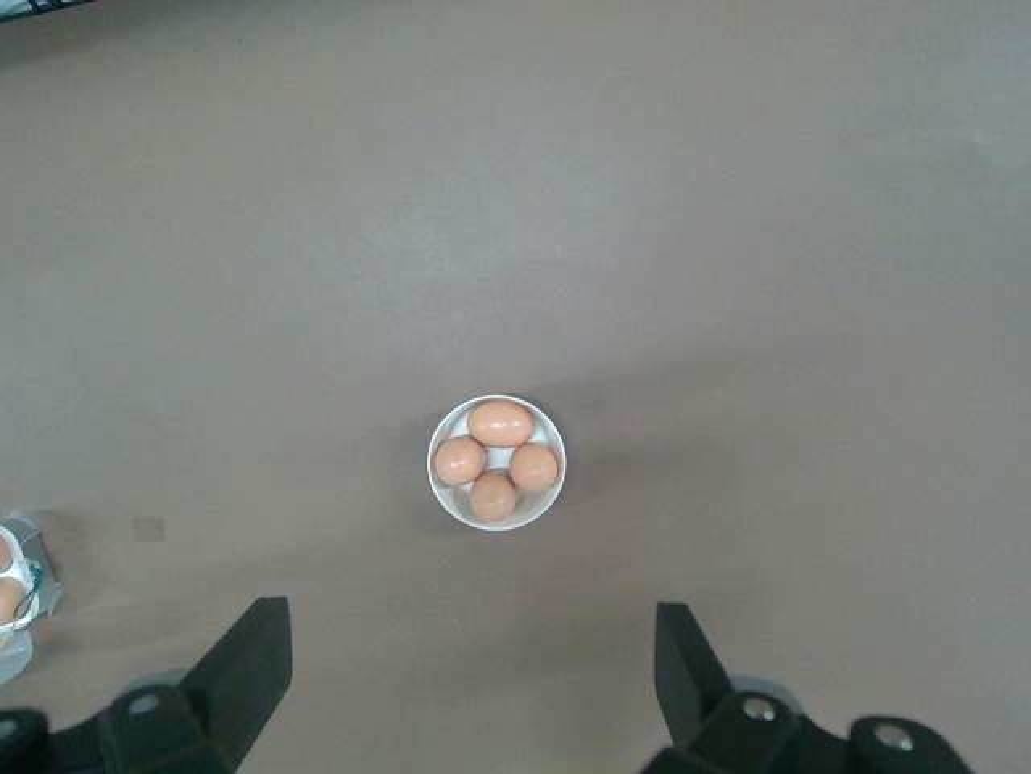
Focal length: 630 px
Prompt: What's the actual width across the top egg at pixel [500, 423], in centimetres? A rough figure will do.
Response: ~5cm.

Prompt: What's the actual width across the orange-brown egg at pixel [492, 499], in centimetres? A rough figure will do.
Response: ~4cm.

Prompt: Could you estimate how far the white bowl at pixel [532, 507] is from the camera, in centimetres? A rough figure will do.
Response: ~55cm.

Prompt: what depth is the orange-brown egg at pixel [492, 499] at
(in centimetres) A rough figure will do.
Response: ~54cm.

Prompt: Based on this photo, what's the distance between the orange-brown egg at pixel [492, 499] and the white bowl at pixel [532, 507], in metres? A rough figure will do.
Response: ~0.04m.

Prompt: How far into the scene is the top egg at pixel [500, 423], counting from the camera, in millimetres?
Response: ~536mm.

